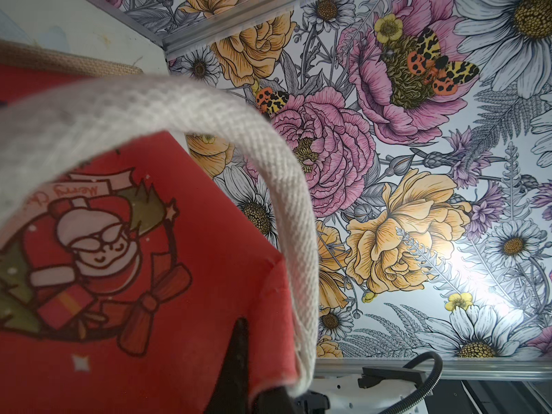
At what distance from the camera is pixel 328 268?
2.504 ft

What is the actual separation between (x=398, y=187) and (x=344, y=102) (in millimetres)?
264

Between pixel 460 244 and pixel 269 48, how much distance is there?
28.69 inches

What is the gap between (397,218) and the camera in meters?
0.70

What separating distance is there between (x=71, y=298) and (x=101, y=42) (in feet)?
1.64

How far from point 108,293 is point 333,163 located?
65.2 centimetres

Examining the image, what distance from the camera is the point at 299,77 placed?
24.96 inches

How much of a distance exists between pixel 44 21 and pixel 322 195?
66.0cm

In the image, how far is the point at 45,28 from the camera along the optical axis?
0.952 feet

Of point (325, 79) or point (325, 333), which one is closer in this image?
point (325, 79)

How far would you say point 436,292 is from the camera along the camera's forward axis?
745 millimetres

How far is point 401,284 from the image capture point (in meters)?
0.75

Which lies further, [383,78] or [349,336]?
[349,336]

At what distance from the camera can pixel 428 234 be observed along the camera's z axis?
2.317ft

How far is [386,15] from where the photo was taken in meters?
0.58

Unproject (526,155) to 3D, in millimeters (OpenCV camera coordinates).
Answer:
(608, -120, 636)

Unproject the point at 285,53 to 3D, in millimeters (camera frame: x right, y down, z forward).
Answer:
(22, -388, 622)

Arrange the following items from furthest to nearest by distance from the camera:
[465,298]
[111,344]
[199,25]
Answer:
[465,298]
[199,25]
[111,344]

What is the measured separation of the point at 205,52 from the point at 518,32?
0.75 meters

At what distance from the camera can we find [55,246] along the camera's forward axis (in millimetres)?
87

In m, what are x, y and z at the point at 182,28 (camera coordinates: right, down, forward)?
(-0.251, -0.447, 0.587)

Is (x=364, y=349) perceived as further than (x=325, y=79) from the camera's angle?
Yes

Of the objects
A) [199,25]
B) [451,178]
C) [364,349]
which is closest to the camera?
[199,25]
